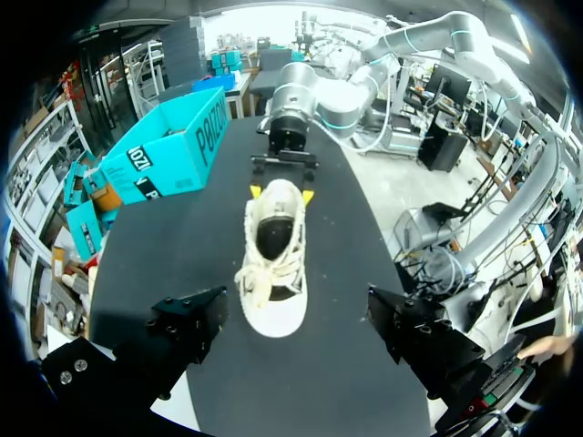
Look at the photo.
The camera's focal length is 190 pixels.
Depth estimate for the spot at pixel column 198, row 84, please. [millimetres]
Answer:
1070 millimetres.
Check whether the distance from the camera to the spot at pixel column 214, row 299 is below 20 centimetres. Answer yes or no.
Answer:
yes
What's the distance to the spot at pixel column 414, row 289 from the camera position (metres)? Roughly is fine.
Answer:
Looks like 0.89 metres.
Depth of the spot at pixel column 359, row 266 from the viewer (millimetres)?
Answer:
Estimated at 323 millimetres.
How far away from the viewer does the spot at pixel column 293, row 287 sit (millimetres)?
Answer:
248 millimetres or so.
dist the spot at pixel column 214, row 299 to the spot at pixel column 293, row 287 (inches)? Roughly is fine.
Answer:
Roughly 7 inches in a straight line.
